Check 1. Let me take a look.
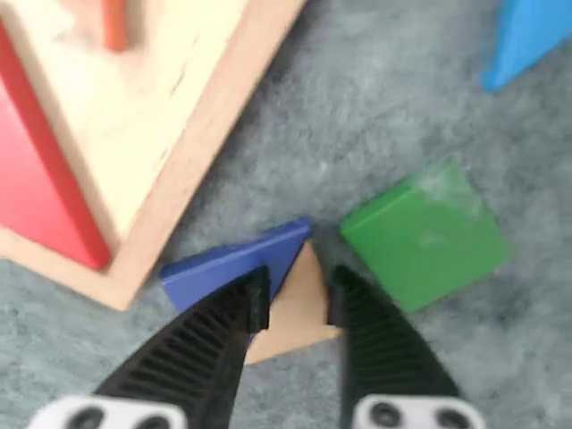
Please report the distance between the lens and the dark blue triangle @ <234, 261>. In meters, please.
0.122 meters
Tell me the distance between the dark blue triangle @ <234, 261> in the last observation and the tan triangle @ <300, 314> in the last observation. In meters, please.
0.029 meters
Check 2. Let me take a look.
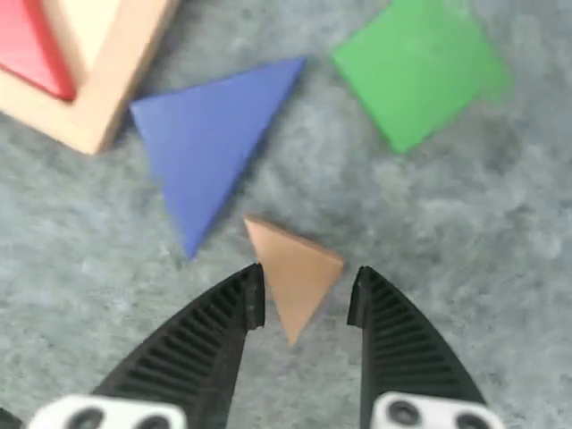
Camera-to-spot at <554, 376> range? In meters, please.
0.166 meters
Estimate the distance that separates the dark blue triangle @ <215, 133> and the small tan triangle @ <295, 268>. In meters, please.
0.050 meters
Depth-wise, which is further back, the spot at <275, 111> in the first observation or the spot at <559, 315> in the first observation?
the spot at <559, 315> in the first observation
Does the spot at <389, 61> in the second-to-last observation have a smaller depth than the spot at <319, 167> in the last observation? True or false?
true
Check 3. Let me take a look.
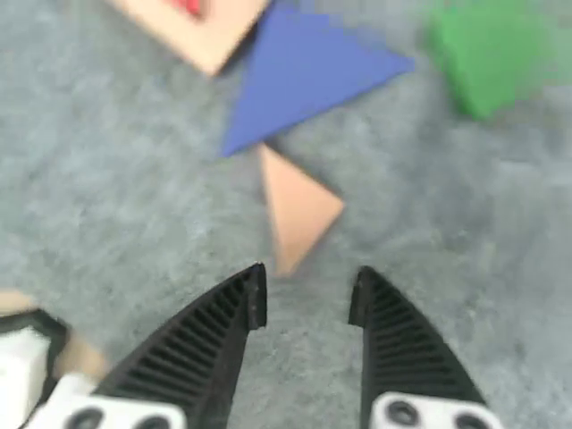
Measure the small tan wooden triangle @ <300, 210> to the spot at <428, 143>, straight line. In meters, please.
0.051 meters
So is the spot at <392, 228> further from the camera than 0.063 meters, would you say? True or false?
true
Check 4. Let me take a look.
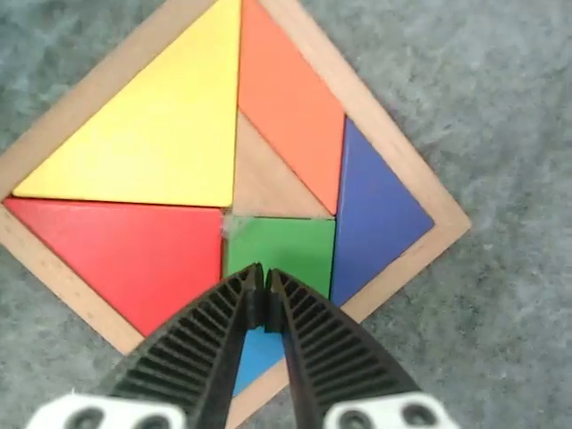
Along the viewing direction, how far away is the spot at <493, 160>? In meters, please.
0.154 meters
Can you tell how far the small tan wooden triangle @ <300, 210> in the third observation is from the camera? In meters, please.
0.143 meters
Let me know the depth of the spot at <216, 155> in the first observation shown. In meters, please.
0.110 meters
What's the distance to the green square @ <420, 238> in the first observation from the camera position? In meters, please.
0.116 meters
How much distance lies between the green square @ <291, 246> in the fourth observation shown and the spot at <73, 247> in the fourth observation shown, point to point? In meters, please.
0.077 meters
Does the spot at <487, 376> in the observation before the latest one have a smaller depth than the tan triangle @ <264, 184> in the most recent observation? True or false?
false
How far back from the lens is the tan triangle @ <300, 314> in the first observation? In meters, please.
0.133 meters
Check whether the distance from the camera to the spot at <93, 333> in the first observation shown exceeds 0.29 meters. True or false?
false
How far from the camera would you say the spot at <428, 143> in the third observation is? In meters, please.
0.144 meters
